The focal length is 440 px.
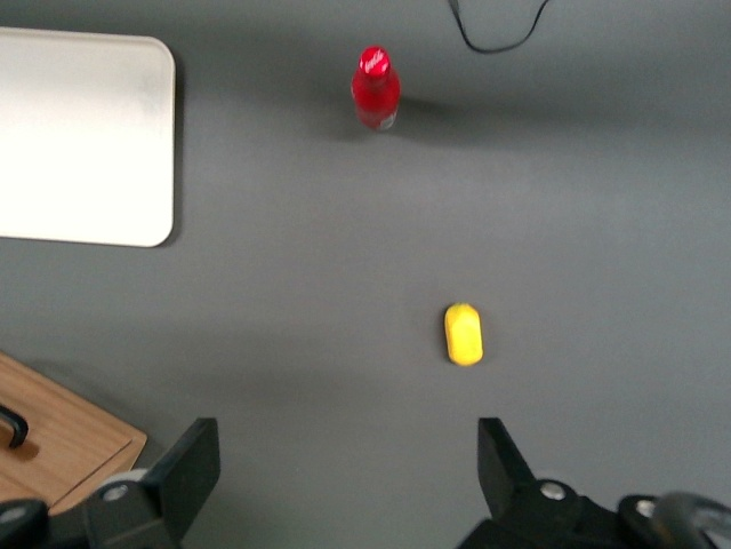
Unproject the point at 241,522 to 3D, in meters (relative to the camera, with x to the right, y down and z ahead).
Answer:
(-0.191, 0.364, 0.643)

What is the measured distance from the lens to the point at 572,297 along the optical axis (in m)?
0.592

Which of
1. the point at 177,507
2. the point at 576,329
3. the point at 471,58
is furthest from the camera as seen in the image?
the point at 576,329

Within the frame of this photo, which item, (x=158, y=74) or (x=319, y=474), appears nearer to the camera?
(x=158, y=74)

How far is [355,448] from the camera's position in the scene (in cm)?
62.5

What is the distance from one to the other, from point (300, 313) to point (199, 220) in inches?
7.33

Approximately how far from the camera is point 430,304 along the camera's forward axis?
0.598 metres

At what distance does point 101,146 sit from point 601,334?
0.720m

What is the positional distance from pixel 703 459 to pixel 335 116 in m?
0.696

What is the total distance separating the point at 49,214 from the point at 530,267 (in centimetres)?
65.6

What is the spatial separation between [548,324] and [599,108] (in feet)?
0.948

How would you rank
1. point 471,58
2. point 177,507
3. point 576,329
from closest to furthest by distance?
point 177,507 < point 471,58 < point 576,329

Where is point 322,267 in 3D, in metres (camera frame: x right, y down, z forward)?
(-0.065, -0.011, 0.595)

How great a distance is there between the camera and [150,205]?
590mm

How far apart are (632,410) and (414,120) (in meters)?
0.498

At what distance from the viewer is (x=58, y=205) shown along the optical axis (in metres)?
0.593

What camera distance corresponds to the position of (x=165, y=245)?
597mm

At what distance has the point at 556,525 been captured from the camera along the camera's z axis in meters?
0.083

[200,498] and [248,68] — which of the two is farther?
[248,68]

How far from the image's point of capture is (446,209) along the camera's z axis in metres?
0.582

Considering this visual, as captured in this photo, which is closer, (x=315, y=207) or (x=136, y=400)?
(x=315, y=207)

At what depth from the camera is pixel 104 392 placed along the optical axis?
62.4 centimetres

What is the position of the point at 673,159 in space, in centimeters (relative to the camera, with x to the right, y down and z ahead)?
(39.4, -15.0, 56.8)
